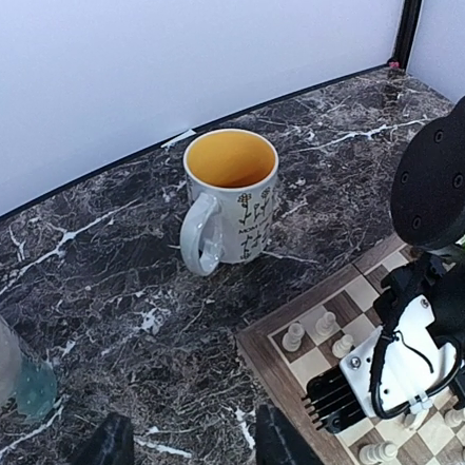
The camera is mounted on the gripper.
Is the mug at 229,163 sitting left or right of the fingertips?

right

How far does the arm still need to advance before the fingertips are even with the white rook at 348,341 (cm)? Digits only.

15.5

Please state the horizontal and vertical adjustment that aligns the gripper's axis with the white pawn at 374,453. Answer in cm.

right by 14.8 / down by 16.5

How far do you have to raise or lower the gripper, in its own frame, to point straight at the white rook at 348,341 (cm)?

down by 10.8

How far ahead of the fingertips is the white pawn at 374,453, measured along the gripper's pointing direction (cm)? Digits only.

7.3

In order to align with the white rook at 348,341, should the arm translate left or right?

right

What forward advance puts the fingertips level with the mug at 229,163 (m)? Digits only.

0.303

